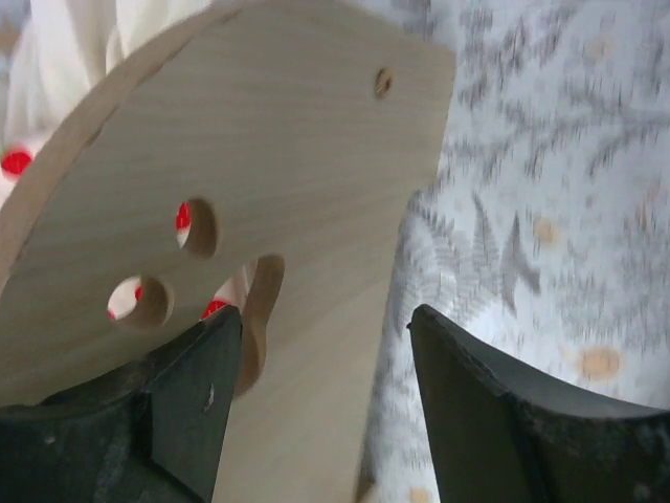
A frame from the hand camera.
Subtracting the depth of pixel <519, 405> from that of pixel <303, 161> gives 8cm.
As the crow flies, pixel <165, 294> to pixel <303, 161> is 6cm.
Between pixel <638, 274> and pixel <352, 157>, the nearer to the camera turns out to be pixel <352, 157>.
